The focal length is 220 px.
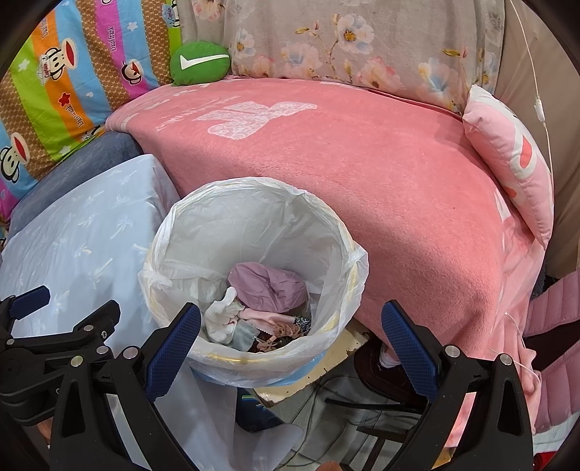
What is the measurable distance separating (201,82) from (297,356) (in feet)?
4.234

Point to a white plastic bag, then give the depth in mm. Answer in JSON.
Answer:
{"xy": [261, 203], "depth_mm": 332}

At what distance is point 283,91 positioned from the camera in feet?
1.966

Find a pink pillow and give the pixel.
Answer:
[515, 159]

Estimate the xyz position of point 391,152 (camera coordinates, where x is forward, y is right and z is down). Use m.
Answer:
(0.335, 0.171, -0.156)

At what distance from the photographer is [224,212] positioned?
0.333 metres

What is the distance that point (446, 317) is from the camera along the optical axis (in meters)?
0.232

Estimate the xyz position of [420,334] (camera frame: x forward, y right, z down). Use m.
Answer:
(0.077, 0.054, 0.038)

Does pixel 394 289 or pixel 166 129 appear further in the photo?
pixel 166 129

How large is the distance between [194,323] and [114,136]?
969mm

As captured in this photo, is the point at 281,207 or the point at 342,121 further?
the point at 342,121

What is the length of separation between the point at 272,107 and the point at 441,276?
513 mm

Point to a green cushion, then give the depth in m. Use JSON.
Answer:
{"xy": [199, 63], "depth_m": 0.829}

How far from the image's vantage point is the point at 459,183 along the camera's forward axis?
288 mm

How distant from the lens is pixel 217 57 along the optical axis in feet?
2.779

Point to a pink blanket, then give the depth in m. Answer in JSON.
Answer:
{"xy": [363, 163], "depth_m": 0.307}

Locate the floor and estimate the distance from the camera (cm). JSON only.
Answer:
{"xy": [338, 416], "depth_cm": 66.1}

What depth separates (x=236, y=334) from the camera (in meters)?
0.339

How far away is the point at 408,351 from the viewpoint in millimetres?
79

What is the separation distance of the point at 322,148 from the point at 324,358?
0.373 m

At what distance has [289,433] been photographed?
225mm
